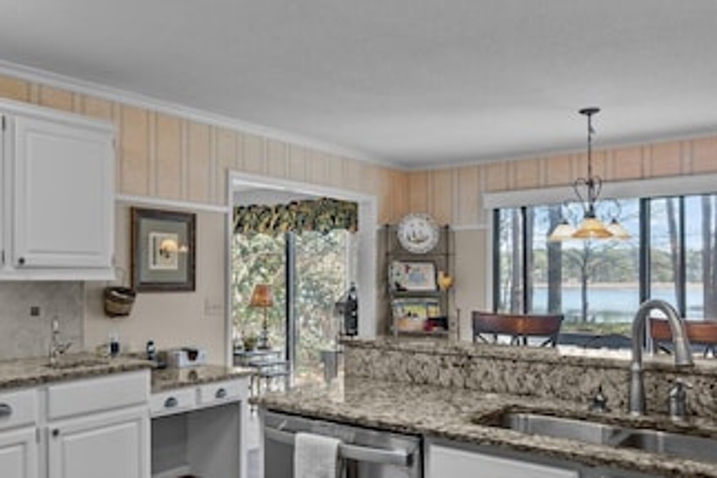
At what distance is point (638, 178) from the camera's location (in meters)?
5.95

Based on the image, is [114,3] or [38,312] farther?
[38,312]

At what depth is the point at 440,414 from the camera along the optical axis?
2.16m

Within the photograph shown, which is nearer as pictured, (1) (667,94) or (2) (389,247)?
(1) (667,94)

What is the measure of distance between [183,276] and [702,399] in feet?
10.0

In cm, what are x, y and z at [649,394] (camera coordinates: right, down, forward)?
(92, 51, 228)

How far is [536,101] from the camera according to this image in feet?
14.9

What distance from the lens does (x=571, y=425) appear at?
88.8 inches

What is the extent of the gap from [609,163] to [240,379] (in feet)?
12.5

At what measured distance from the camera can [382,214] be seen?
259 inches

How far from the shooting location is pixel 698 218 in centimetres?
584

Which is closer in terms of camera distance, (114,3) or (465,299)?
(114,3)

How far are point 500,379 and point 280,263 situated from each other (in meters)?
5.25

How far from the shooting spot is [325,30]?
315cm

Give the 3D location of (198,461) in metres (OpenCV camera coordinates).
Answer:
(-1.06, 1.47, 4.21)

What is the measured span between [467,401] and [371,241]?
4.10 meters

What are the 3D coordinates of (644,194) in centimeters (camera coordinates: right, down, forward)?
(230, -34, 589)

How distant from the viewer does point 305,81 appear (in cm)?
392

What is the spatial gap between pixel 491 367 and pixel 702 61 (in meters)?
2.26

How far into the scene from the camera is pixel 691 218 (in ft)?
19.2

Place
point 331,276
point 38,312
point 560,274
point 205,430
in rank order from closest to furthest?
point 38,312 < point 205,430 < point 560,274 < point 331,276

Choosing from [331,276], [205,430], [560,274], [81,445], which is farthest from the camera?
[331,276]

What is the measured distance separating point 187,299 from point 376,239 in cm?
253
